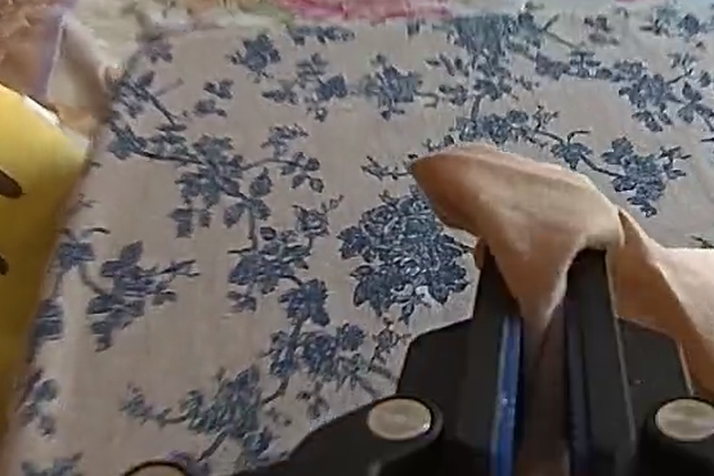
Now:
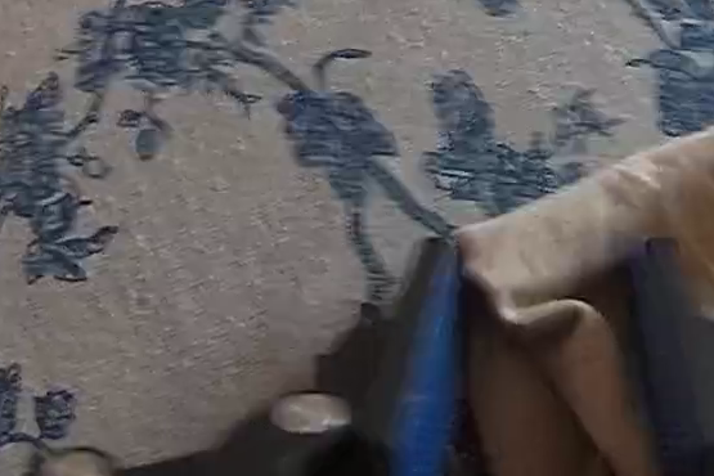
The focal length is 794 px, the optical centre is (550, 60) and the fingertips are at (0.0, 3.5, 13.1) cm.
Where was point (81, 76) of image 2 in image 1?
[273, 368]
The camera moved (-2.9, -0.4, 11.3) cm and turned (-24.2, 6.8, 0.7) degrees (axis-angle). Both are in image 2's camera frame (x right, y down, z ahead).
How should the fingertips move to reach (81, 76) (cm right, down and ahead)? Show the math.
In image 1: (273, 368)
Lens distortion: too large to triangulate
Depth by eye ~ 13.8 cm
Right of the camera ~ -9.3 cm
Down from the camera ~ 0.3 cm
Offset = (right, down, depth) - fingertips = (-9.3, 0.3, 13.8) - (0.0, 3.5, 13.1) = (-9.3, -3.2, 0.7) cm
Is that point where the fingertips would close? no
